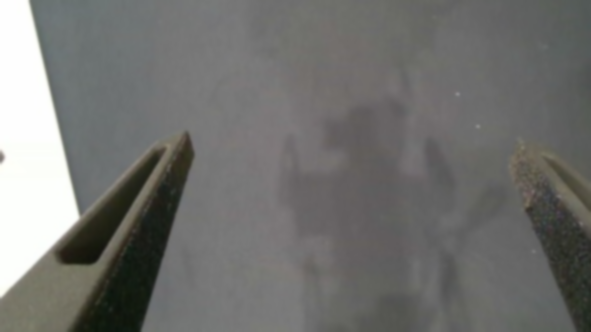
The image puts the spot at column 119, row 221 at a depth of 9 cm.
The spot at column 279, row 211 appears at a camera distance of 33 cm.
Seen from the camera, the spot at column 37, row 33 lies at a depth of 34 cm.
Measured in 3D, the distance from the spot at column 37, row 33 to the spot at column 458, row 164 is 35 cm.
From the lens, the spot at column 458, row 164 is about 30 cm away.
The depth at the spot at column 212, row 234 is 35 cm.
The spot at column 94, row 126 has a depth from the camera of 35 cm.
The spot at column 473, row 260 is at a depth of 31 cm.
